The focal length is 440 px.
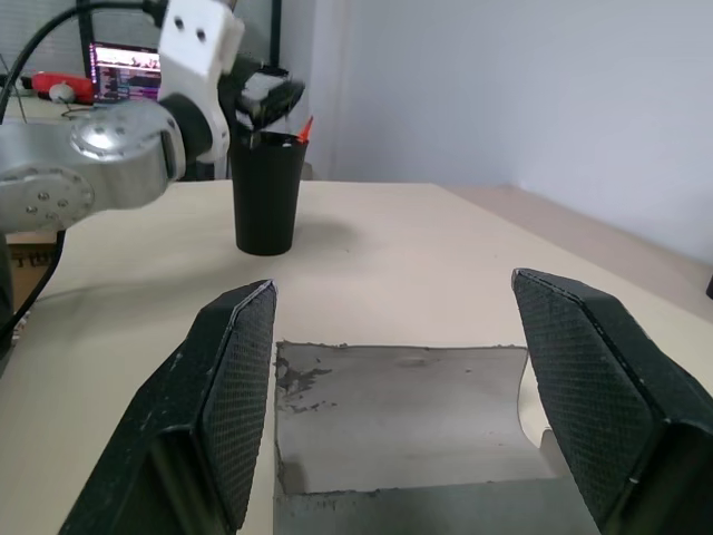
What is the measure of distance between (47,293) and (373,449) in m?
0.291

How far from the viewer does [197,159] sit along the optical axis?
13.40 inches

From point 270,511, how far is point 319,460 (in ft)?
0.132

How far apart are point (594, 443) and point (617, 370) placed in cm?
1.4

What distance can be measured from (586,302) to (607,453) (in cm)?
2.4

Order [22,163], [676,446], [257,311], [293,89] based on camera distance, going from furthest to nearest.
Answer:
1. [293,89]
2. [22,163]
3. [257,311]
4. [676,446]

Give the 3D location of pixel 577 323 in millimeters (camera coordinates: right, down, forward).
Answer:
(39, 10, 75)

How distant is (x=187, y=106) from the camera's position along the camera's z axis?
31.8cm

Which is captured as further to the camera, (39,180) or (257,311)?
(39,180)

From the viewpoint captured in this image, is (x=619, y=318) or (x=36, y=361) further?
(x=36, y=361)

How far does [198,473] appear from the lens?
0.060 metres

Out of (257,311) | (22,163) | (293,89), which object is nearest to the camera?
(257,311)

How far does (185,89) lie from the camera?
1.042ft

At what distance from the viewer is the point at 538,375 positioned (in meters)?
0.093

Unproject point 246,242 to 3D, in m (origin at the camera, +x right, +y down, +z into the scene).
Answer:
(-0.111, -0.024, 0.474)

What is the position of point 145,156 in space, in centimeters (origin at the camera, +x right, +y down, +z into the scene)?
(-13.3, -7.1, 28.5)

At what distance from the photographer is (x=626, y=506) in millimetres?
63

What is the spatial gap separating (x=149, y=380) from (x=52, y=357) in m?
0.280

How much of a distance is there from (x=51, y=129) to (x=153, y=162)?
0.061 meters

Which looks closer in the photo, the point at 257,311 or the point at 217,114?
the point at 257,311

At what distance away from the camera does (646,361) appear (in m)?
0.064

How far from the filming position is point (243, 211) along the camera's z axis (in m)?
0.461

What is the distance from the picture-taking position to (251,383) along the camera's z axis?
0.080m
